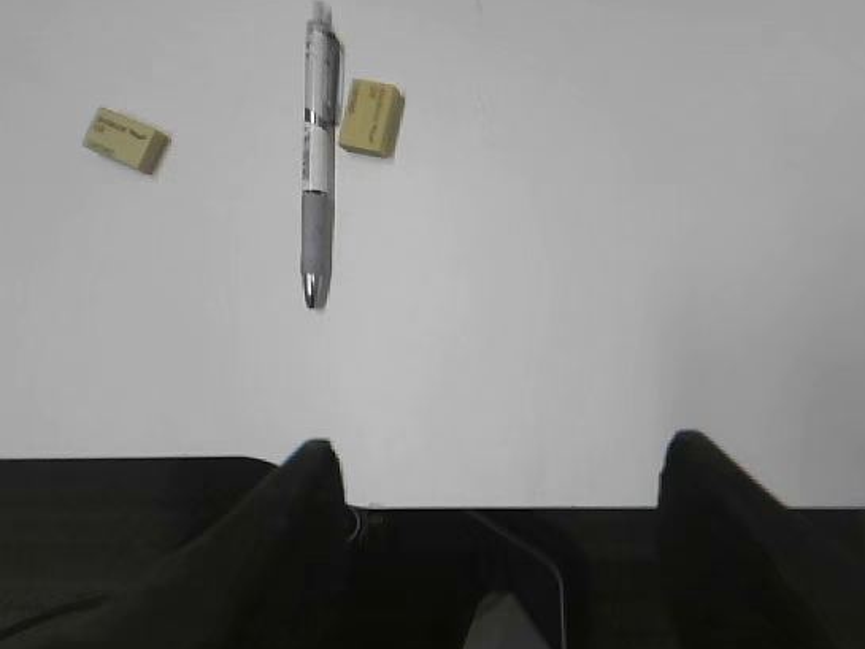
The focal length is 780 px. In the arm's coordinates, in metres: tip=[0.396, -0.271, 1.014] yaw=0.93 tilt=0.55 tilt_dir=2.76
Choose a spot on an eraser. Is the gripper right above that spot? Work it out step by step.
Eraser: at (118, 135)
Where the gripper would land: (573, 440)
Error right in the picture ≈ -0.207 m
Error up in the picture ≈ 0.142 m
Picture right, in the arm's axes = (cos(yaw), sin(yaw)) = (cos(0.93), sin(0.93)) = (0.598, 0.802)
Picture up, in the arm's axes = (-sin(yaw), cos(yaw)) = (-0.802, 0.598)
Move = error right * picture right + error up * picture up = -0.207 * (0.598, 0.802) + 0.142 * (-0.802, 0.598) = (-0.238, -0.081) m
New position = tip + move = (0.396, -0.271) + (-0.238, -0.081) = (0.158, -0.352) m
Length of the move = sqrt((-0.238)^2 + (-0.081)^2) = 0.251 m
Lined up (within 0.02 m)? 0.251 >= 0.02, so no
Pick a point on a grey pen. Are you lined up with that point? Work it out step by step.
Grey pen: at (322, 43)
Where the gripper would land: (573, 440)
Error right in the picture ≈ -0.111 m
Error up in the picture ≈ 0.183 m
Picture right, in the arm's axes = (cos(yaw), sin(yaw)) = (cos(0.93), sin(0.93)) = (0.598, 0.802)
Picture up, in the arm's axes = (-sin(yaw), cos(yaw)) = (-0.802, 0.598)
Move = error right * picture right + error up * picture up = -0.111 * (0.598, 0.802) + 0.183 * (-0.802, 0.598) = (-0.213, 0.020) m
New position = tip + move = (0.396, -0.271) + (-0.213, 0.020) = (0.183, -0.251) m
Length of the move = sqrt((-0.213)^2 + 0.020^2) = 0.214 m
Lined up (within 0.02 m)? 0.214 >= 0.02, so no
